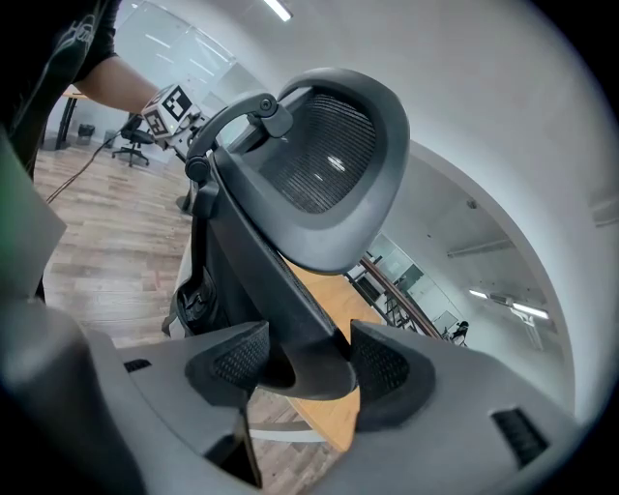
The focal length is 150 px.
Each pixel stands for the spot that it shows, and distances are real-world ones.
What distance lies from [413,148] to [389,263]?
5.077m

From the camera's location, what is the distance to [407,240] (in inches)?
175.84

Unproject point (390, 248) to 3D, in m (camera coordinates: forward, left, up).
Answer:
(5.484, -3.266, -0.007)

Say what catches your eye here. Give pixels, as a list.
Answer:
- chair (329, 165)

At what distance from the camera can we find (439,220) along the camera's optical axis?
295.1 cm

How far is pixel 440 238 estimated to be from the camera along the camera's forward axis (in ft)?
10.843

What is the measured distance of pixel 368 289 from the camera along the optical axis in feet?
17.373

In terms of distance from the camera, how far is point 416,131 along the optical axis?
3.236ft

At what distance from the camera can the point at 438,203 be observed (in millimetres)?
2589

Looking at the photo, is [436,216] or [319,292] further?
[436,216]

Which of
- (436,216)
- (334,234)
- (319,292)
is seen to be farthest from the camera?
(436,216)

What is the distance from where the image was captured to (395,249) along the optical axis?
5.389 m

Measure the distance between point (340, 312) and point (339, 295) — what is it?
161 mm

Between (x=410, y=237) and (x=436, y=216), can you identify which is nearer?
(x=436, y=216)

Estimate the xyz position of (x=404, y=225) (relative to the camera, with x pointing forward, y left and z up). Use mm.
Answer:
(4234, -3090, 751)

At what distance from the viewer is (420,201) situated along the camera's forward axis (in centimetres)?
304.8

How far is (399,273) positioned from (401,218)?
2.260 m

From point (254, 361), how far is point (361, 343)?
62 millimetres
